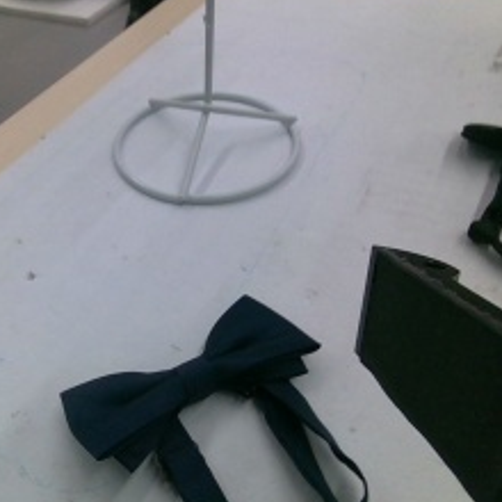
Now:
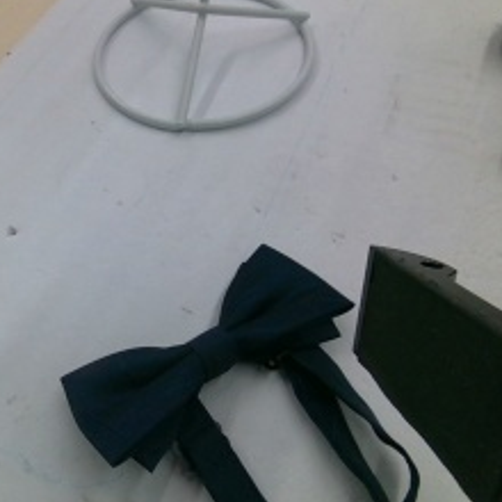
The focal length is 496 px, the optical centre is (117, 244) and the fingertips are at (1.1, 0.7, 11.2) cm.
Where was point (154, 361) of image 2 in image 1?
[141, 382]
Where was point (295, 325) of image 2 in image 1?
[269, 357]
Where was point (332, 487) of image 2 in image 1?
out of view
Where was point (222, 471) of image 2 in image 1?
[196, 481]
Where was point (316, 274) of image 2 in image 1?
[289, 321]
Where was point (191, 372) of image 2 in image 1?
[173, 391]
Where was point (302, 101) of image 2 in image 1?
[288, 185]
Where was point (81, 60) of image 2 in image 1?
[103, 145]
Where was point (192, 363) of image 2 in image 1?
[175, 385]
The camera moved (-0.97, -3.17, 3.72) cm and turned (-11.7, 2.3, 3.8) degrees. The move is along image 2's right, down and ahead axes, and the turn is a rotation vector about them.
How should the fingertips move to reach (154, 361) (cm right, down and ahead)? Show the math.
In image 1: (141, 382)
Lens distortion: small
With the camera's turn undone = (141, 382) rotated by (11.7, -2.3, -3.8) degrees = (126, 276)
Disparity in y = 276 - 361 = -85 px
Pixels from centre = 276 - 244 = 32 px
Depth = (focal length * move down - pixels from centre * move ahead) / disparity = (496 * (-3.17) - 32 * 3.72) / (-85) = (-1572.32 - 119.04) / (-85) = -1691.36 / (-85) = 19.9 cm
Right of the camera = (x - centre x) * depth / focal length = (154 - 117) * 19.9 / 496 = 1.5 cm
Down from the camera = (y - centre y) * depth / focal length = (361 - 244) * 19.9 / 496 = 4.7 cm
From the fingertips = (right, down, depth) - fingertips = (1.5, 4.7, 19.9) - (1.1, 0.7, 11.2) = (0.4, 4.0, 8.7) cm
Between the fingers? no
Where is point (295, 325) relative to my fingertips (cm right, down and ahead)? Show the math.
In image 1: (269, 357)
Lens distortion: small
With the camera's turn undone = (269, 357) rotated by (11.7, -2.3, -3.8) degrees = (248, 244)
Disparity in y = 244 - 325 = -81 px
Pixels from centre = 244 - 244 = 0 px
Depth = (focal length * move down - pixels from centre * move ahead) / disparity = (496 * (-3.17) - 0 * 3.72) / (-81) = (-1572.32 - 0) / (-81) = -1572.32 / (-81) = 19.4 cm
Right of the camera = (x - centre x) * depth / focal length = (295 - 117) * 19.4 / 496 = 7.0 cm
Down from the camera = (y - centre y) * depth / focal length = (325 - 244) * 19.4 / 496 = 3.2 cm
From the fingertips = (right, down, depth) - fingertips = (7.0, 3.2, 19.4) - (1.1, 0.7, 11.2) = (5.9, 2.5, 8.2) cm
Between the fingers? no
